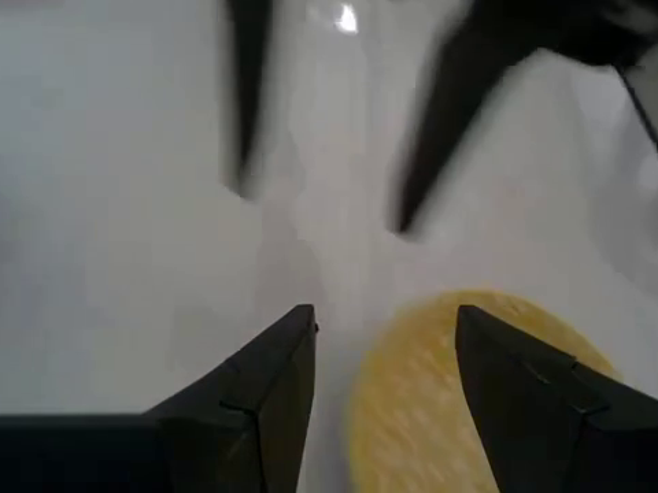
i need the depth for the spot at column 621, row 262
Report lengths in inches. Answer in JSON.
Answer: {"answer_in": 11.8}
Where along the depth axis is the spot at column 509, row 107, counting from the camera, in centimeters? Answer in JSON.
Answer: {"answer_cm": 37.3}
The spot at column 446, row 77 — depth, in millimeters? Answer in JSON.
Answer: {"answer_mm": 115}
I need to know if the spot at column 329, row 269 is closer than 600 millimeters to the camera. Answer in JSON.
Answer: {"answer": true}
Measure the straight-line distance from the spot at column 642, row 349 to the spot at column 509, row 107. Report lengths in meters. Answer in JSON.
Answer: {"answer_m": 0.218}
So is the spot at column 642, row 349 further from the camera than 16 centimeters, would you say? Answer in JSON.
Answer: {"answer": true}
